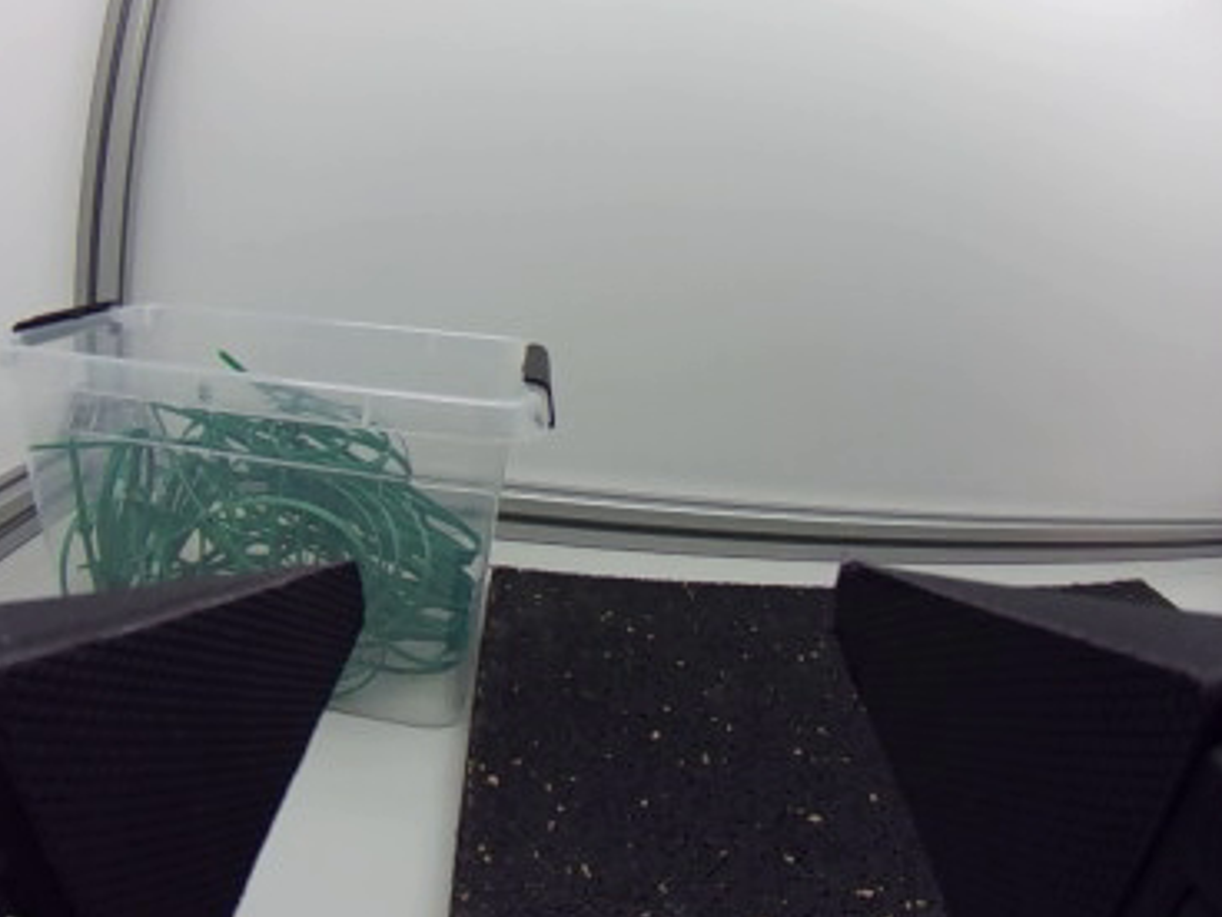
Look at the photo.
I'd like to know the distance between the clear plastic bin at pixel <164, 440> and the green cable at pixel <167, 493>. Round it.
1 inch
